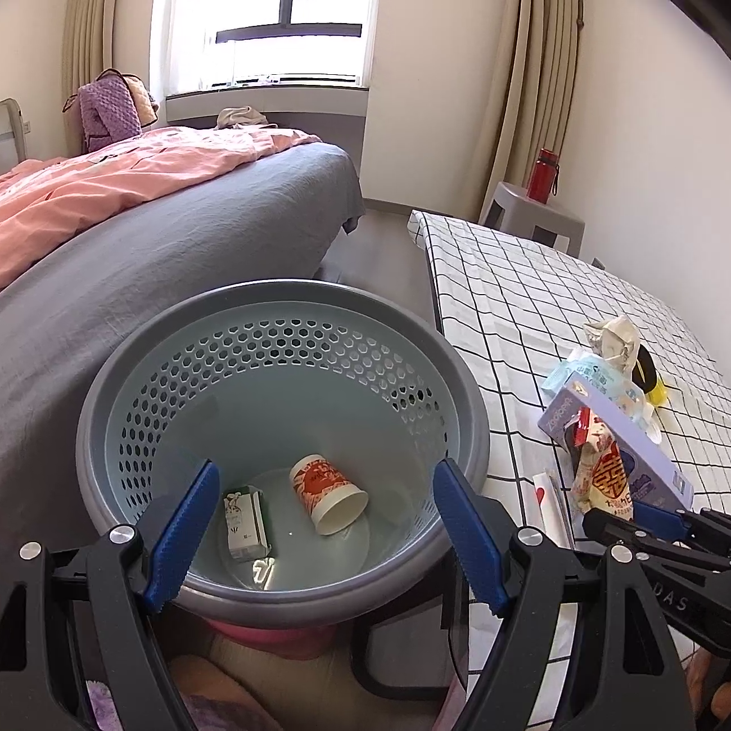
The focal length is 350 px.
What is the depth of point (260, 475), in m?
0.42
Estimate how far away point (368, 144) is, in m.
1.59
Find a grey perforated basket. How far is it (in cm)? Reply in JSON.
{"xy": [280, 315], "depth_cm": 31.0}
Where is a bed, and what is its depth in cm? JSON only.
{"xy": [44, 253], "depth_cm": 28.6}
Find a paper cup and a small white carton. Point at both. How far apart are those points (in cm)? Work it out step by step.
Paper cup: pixel (330, 495), depth ≈ 36.4 cm
Small white carton: pixel (246, 523), depth ≈ 37.1 cm
Gap in the image plane ≈ 10.5 cm
Depth gap = 37.1 - 36.4 = 0.7 cm
Straight-line distance = sqrt(gap in the image plane^2 + depth gap^2) = sqrt(10.5^2 + 0.7^2) = 10.5 cm
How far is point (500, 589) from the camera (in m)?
0.06
